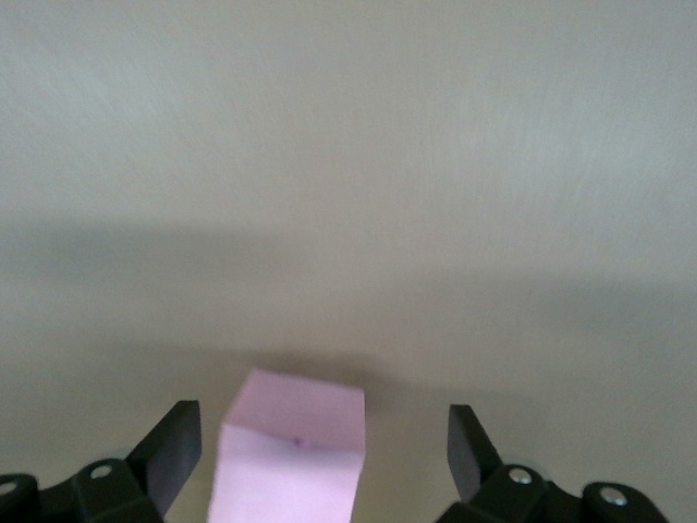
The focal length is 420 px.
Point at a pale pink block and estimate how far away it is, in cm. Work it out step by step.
Pixel: (292, 449)
Edges: (218, 444), (363, 465)
Span in the image = √((363 − 218)² + (465 − 444)²) = 147 px
Real span ≈ 6.0 cm
Distance from the camera = focal length × real span / span in the image = 420 × 6.0 / 147 = 17.1 cm
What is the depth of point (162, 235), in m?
0.215
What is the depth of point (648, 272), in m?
0.216
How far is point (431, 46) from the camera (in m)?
0.199
